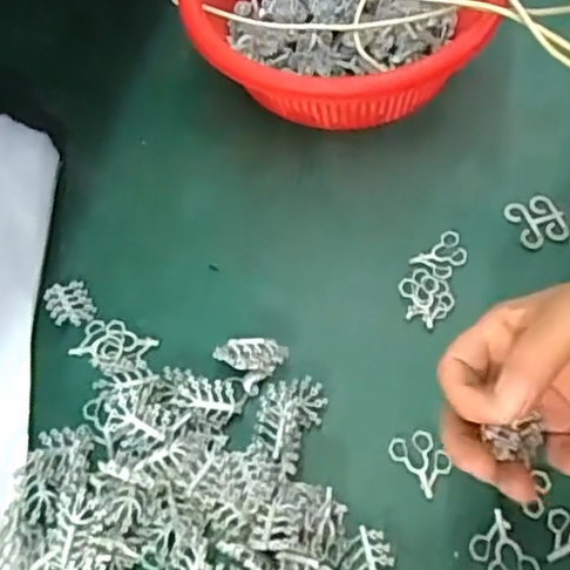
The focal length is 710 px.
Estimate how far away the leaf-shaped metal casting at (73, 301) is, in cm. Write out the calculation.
Edges: (44, 307), (96, 307)
True span ≈ 3.4 cm
Span in pixels = 96 - 44 = 52 px
Distance from the camera = focal length · true span / span in pixels = 710 · 3.4 / 52 = 46.4 cm
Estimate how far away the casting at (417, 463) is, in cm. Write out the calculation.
Edges: (390, 440), (435, 490)
True span ≈ 3.7 cm
Span in pixels = √((435 - 390)² + (490 - 440)²) = 67 px
Distance from the camera = focal length · true span / span in pixels = 710 · 3.7 / 67 = 39.2 cm
